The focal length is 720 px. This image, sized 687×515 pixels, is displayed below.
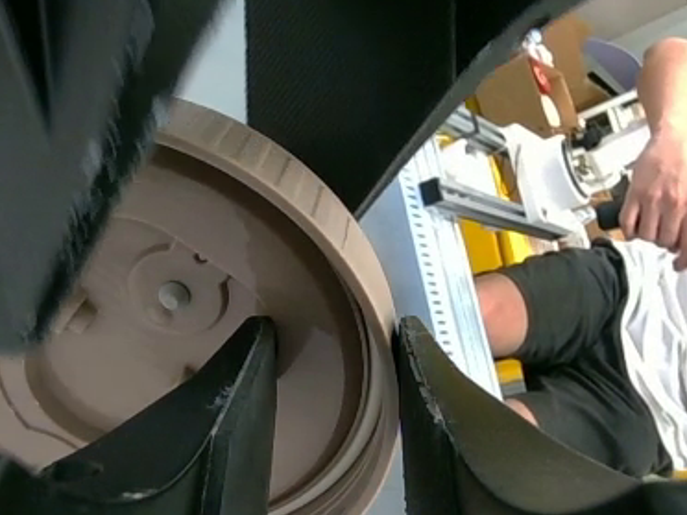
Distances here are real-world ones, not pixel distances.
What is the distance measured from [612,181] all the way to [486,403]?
98.9 centimetres

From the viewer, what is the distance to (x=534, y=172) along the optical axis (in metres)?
1.042

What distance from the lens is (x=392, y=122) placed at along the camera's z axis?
5.78 inches

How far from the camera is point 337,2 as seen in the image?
0.495ft

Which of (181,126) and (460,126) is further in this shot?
(460,126)

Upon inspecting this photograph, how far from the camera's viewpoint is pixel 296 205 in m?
0.124

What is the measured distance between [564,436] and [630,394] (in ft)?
0.461

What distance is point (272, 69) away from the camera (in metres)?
0.159

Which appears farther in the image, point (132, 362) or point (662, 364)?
point (662, 364)

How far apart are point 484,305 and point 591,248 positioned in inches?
11.29

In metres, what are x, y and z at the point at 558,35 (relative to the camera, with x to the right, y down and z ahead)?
(1.007, -1.039, 3.372)

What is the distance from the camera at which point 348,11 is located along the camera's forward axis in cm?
15.0

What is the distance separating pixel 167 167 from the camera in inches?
5.19

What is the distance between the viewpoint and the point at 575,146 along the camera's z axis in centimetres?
102.4

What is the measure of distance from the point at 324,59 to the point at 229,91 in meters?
0.472

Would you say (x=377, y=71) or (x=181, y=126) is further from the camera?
(x=377, y=71)

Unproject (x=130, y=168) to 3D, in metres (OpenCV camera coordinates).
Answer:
(-0.027, -0.011, 0.089)

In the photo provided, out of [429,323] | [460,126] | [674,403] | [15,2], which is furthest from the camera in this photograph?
[674,403]

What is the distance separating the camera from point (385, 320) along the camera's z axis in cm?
13.4

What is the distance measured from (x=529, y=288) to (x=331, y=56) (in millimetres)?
874

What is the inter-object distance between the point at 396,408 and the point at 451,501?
7.5 centimetres

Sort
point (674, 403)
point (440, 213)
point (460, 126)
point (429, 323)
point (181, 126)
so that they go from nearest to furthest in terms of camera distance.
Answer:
point (181, 126)
point (429, 323)
point (440, 213)
point (460, 126)
point (674, 403)

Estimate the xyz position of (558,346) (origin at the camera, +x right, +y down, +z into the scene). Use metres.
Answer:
(0.303, 0.125, 1.026)
